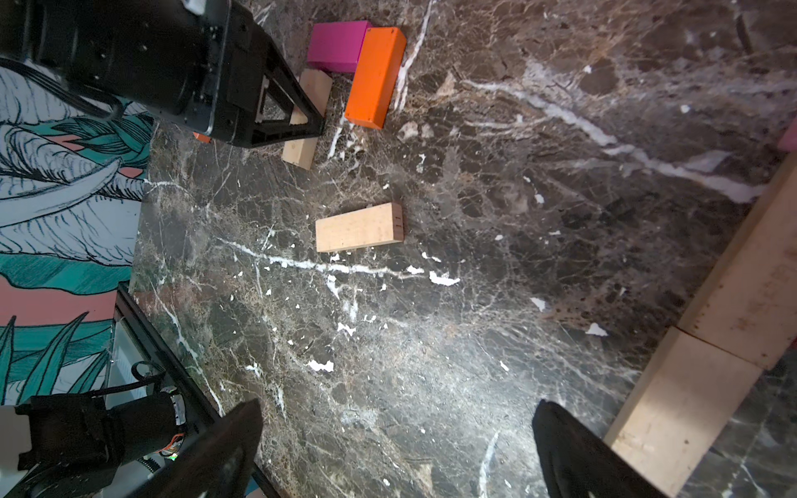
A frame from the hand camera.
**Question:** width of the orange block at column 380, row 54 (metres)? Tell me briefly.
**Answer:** It measures about 0.032 metres.

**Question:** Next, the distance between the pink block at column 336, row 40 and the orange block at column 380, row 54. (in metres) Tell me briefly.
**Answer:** Looks like 0.050 metres.

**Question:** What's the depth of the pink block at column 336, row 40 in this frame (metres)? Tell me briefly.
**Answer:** Around 0.222 metres.

